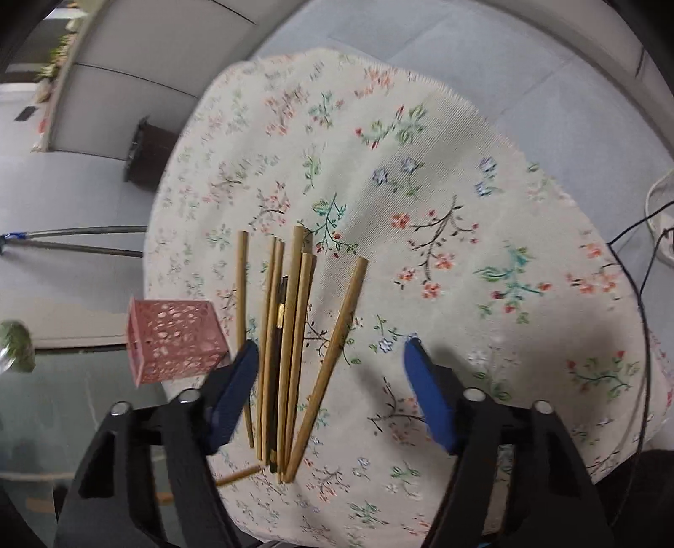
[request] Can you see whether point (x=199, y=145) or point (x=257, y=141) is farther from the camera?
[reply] Point (x=199, y=145).
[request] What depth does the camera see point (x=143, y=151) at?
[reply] About 68.3 centimetres.
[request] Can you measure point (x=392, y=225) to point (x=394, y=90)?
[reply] About 10.0 centimetres.
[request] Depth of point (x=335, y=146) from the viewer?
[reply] About 17.9 centimetres.
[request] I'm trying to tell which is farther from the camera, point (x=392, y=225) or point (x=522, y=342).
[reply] Point (x=392, y=225).
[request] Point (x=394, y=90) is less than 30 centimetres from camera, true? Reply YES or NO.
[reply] YES.
